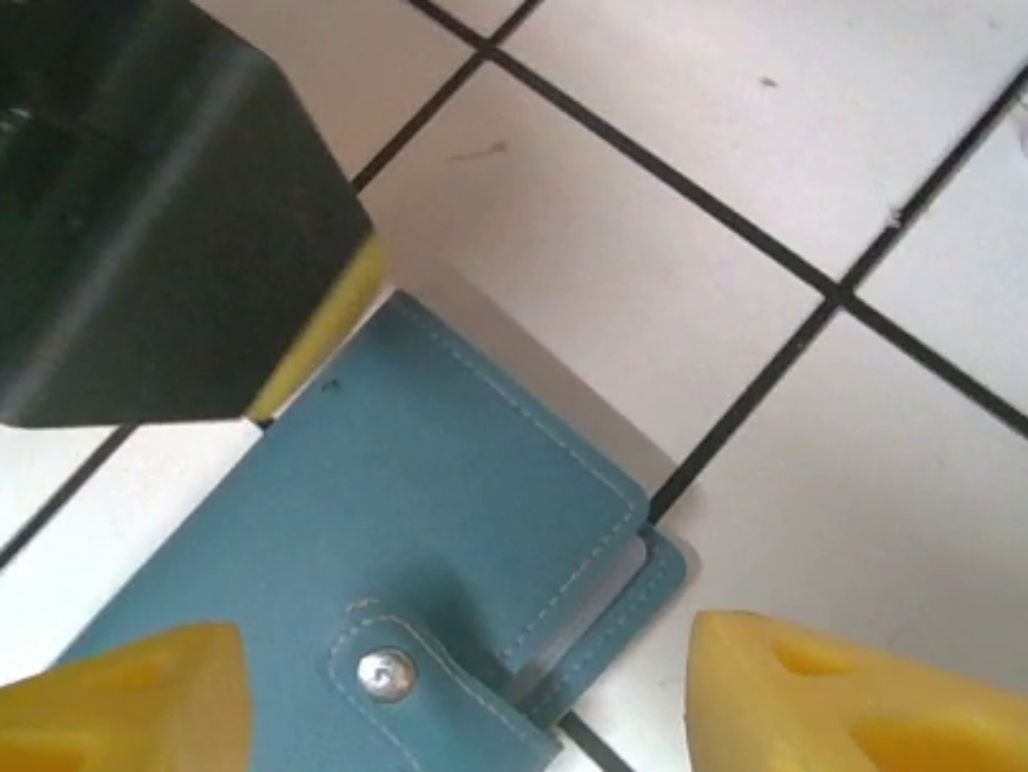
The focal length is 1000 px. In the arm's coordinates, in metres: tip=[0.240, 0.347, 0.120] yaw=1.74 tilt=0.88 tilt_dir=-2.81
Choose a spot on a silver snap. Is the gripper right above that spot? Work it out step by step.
Silver snap: at (383, 672)
Spot straight below the gripper: (563, 698)
Error right in the image ≈ -0.030 m
Error up in the image ≈ 0.004 m
Image right, in the arm's axes = (cos(yaw), sin(yaw)) = (cos(1.74), sin(1.74)) = (-0.168, 0.986)
Image up, in the arm's axes = (-sin(yaw), cos(yaw)) = (-0.986, -0.168)
Move = error right × image right + error up × image up = -0.030 × (-0.168, 0.986) + 0.004 × (-0.986, -0.168) = (0.001, -0.030) m
New position = tip + move = (0.240, 0.347) + (0.001, -0.030) = (0.241, 0.317) m
Distance to move = √(0.001² + (-0.030)²) = 0.030 m
Lined up (within 0.02 m)? 0.030 ≥ 0.02, so no
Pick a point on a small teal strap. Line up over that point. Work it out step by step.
Small teal strap: at (469, 742)
Spot straight below the gripper: (563, 698)
Error right in the image ≈ -0.015 m
Error up in the image ≈ -0.007 m
Image right, in the arm's axes = (cos(yaw), sin(yaw)) = (cos(1.74), sin(1.74)) = (-0.168, 0.986)
Image up, in the arm's axes = (-sin(yaw), cos(yaw)) = (-0.986, -0.168)
Move = error right × image right + error up × image up = -0.015 × (-0.168, 0.986) + (-0.007) × (-0.986, -0.168) = (0.009, -0.014) m
New position = tip + move = (0.240, 0.347) + (0.009, -0.014) = (0.249, 0.333) m
Distance to move = √(0.009² + (-0.014)²) = 0.017 m
Lined up before moving (within 0.02 m)? 0.017 < 0.02, so yes
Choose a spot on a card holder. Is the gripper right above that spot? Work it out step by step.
Card holder: at (429, 560)
Spot straight below the gripper: (563, 698)
Error right in the image ≈ -0.022 m
Error up in the image ≈ 0.024 m
Image right, in the arm's axes = (cos(yaw), sin(yaw)) = (cos(1.74), sin(1.74)) = (-0.168, 0.986)
Image up, in the arm's axes = (-sin(yaw), cos(yaw)) = (-0.986, -0.168)
Move = error right × image right + error up × image up = -0.022 × (-0.168, 0.986) + 0.024 × (-0.986, -0.168) = (-0.020, -0.026) m
New position = tip + move = (0.240, 0.347) + (-0.020, -0.026) = (0.220, 0.321) m
Distance to move = √((-0.020)² + (-0.026)²) = 0.033 m
Lined up (within 0.02 m)? 0.033 ≥ 0.02, so no
